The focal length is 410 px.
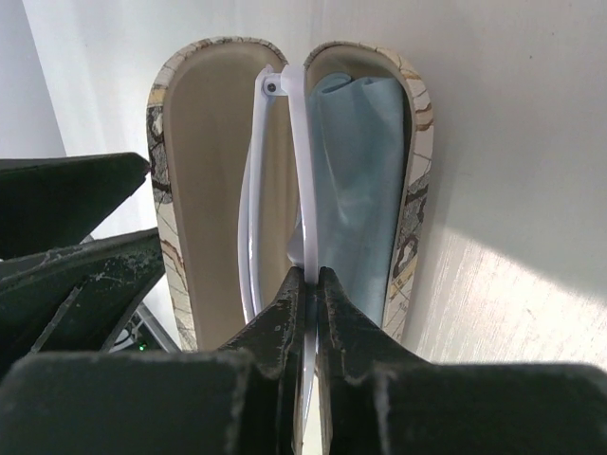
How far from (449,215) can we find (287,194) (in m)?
0.058

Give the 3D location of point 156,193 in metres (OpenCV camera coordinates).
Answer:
(-0.045, -0.010, 0.126)

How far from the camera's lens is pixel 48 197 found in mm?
187

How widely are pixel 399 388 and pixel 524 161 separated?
4.13 inches

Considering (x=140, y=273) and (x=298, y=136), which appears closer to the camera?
(x=298, y=136)

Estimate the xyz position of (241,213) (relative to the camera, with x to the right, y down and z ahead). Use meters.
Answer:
(-0.020, -0.004, 0.130)

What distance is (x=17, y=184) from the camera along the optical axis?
0.177 metres

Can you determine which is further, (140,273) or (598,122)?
(140,273)

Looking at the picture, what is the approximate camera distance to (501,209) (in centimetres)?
12.5

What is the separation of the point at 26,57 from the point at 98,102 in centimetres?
28.7

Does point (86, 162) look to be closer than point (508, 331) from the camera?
No

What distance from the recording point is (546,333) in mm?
126

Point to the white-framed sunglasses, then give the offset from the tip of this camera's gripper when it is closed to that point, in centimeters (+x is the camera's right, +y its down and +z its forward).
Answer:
(301,151), offset (-0.4, -3.7, -4.3)

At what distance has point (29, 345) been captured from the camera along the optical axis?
5.67 inches

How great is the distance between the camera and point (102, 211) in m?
0.202

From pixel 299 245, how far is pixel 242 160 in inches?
1.25

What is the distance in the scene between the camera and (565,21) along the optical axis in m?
0.097

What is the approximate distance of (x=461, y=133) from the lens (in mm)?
127

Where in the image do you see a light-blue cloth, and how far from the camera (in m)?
(358, 179), 0.121 m

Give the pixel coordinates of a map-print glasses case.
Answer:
(183, 189)
